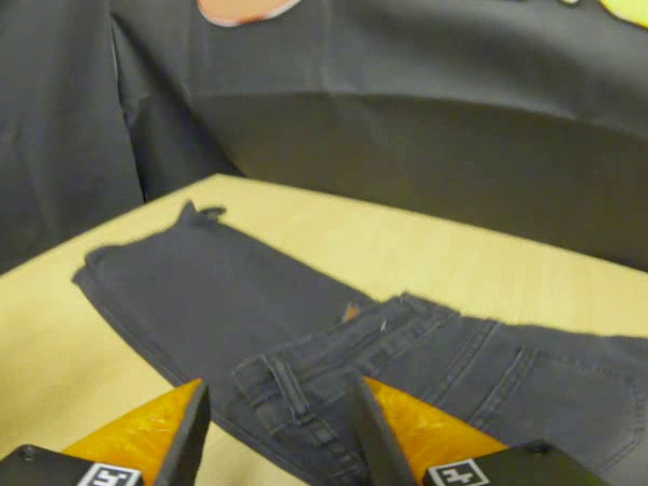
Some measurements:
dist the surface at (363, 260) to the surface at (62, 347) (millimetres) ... 342
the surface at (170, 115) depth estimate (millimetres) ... 670
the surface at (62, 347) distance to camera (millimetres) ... 244
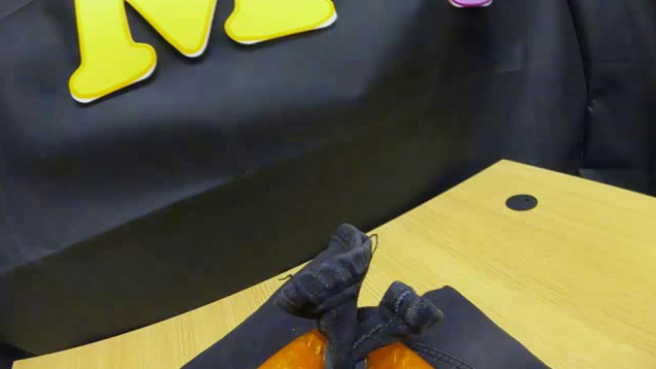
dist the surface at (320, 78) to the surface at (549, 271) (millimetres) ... 371
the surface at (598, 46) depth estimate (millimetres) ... 546
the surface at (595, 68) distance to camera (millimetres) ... 588
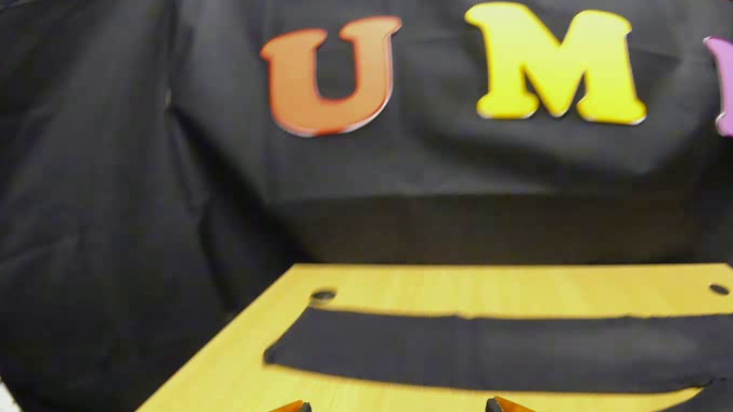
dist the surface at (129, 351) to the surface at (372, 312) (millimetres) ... 547
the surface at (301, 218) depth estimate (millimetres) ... 687
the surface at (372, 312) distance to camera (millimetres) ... 477
